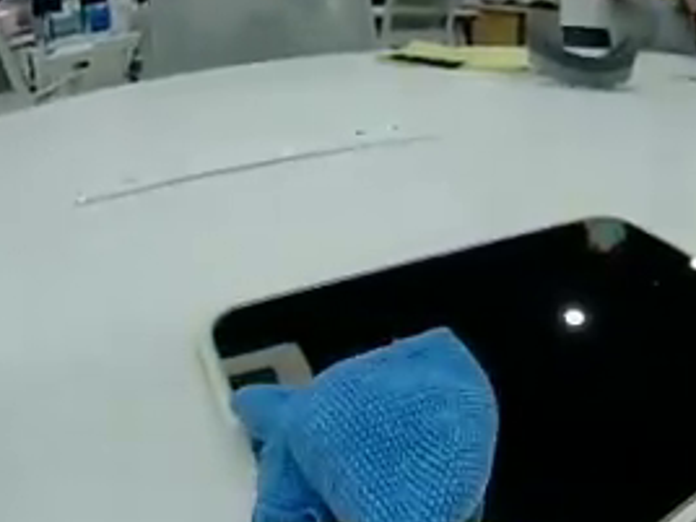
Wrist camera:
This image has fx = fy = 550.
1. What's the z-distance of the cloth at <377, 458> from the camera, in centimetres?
11.4 centimetres
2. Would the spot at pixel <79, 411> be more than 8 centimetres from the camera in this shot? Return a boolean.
true
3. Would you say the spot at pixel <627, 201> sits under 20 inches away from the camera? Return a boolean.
true
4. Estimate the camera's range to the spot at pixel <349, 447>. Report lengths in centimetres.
11.8 centimetres
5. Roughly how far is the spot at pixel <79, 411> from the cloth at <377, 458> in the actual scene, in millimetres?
127 millimetres
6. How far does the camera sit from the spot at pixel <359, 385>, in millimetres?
133 millimetres
